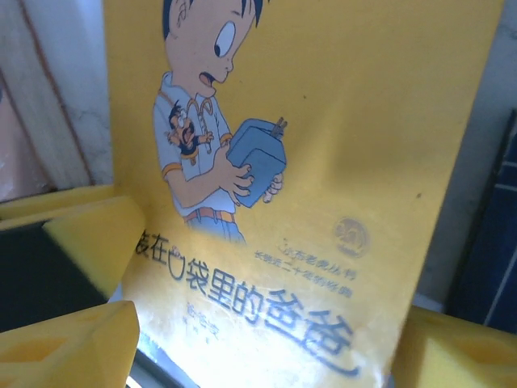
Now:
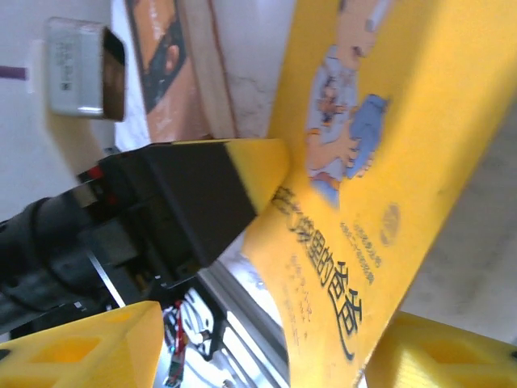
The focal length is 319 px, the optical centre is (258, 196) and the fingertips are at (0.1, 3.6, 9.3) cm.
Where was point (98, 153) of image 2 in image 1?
out of view
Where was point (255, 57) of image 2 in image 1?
[94, 88]
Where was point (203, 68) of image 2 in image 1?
[30, 102]
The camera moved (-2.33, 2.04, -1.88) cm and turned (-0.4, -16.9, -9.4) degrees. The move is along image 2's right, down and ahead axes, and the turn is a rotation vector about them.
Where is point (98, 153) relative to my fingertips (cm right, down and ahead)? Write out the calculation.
Match in image 1: out of view, so can't triangulate
Depth by eye ≈ 17.4 cm
Right of the camera = (x - centre x) * depth / focal length = (98 - 258) * 17.4 / 319 = -8.7 cm
Down from the camera = (y - centre y) * depth / focal length = (153 - 196) * 17.4 / 319 = -2.3 cm
Offset = (right, down, depth) - fingertips = (-8.7, -2.3, 17.4) - (0.1, 3.6, 9.3) = (-8.8, -5.9, 8.1) cm
Between the fingers? no
